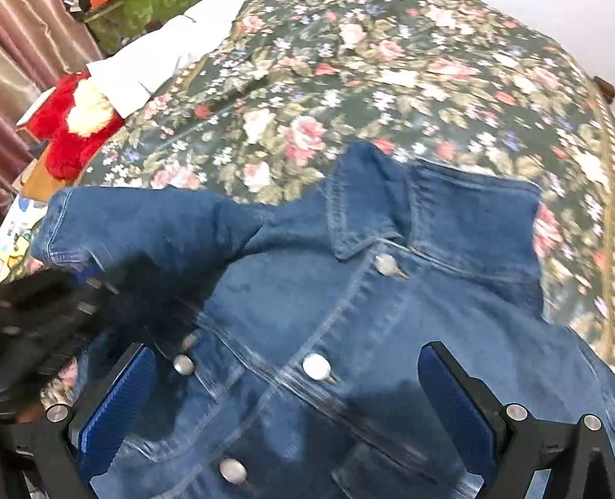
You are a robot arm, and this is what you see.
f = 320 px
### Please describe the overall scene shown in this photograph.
A denim garment with metal buttons lies spread out on a floral-patterned fabric, with the dark jaws of a gripper visible at the lower edges. In the upper left, there is a red and cream plush item beside a white cloth, with shiny pinkish-brown drapery behind them.

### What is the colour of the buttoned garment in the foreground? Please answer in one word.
Blue

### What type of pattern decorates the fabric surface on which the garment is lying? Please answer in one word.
Floral

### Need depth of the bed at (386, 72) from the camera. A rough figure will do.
356 millimetres.

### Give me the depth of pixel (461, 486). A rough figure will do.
155 millimetres.

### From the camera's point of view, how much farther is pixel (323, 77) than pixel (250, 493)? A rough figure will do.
233 millimetres.

